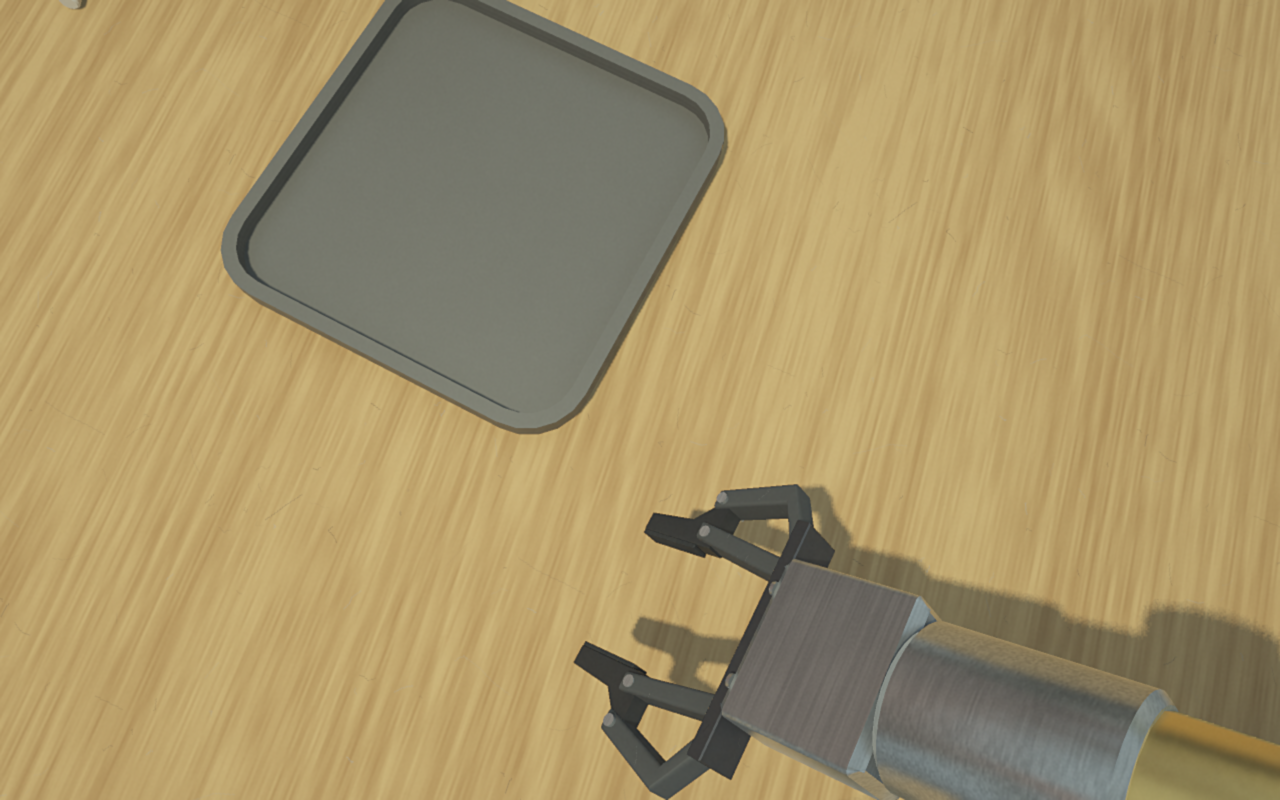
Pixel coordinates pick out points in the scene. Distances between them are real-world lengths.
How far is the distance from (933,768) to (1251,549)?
31.5 centimetres

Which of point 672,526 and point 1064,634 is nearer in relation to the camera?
point 672,526

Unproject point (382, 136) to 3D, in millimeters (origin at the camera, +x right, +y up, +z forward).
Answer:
(-143, 147, 510)

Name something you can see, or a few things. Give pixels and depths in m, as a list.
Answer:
- tray [478, 205]: 0.499 m

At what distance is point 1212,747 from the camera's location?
213 millimetres

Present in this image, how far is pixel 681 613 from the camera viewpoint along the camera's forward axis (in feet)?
1.461

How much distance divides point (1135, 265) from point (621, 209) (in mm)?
283

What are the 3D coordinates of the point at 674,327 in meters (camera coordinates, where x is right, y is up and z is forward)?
(0.018, 0.038, 0.485)

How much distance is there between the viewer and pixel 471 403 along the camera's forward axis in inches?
18.01

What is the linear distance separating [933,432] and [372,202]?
32.3 cm

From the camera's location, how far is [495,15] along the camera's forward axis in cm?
52.8

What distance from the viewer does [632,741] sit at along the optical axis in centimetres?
31.6

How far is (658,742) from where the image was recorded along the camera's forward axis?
1.407 ft

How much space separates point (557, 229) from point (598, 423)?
0.362 feet

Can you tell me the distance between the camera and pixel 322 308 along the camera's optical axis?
481 millimetres

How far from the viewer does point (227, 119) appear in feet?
1.686

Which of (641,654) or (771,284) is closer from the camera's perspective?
(641,654)
